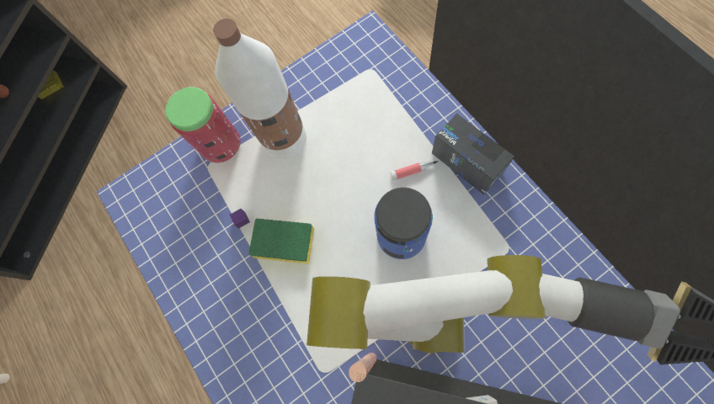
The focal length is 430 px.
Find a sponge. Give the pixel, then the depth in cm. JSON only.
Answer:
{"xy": [281, 241], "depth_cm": 74.0}

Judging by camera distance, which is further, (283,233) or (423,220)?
(283,233)

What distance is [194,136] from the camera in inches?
28.17

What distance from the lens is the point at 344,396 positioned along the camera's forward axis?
27.14 inches

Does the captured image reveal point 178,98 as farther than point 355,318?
Yes

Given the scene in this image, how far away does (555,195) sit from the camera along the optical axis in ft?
3.753

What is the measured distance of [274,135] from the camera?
726mm

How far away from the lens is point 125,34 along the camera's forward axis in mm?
1747

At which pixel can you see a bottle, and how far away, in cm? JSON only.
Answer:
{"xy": [258, 91], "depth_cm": 60.5}

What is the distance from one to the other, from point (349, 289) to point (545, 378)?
42.7 cm

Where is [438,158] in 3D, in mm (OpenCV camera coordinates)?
(150, -80, 795)

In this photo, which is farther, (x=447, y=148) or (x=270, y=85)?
(x=447, y=148)

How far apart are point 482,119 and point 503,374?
75.6 cm

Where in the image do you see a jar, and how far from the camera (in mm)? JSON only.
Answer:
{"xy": [203, 124], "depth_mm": 703}

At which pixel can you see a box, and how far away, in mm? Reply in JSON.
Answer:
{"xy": [471, 153], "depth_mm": 714}

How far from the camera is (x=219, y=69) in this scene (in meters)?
0.590

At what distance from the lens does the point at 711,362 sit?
3.299 ft

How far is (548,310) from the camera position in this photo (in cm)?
50.2

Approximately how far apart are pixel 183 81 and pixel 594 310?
1.612m

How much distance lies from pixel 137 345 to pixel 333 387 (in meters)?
0.960

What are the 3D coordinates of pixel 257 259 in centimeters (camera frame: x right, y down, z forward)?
(-17.8, 10.3, 76.8)
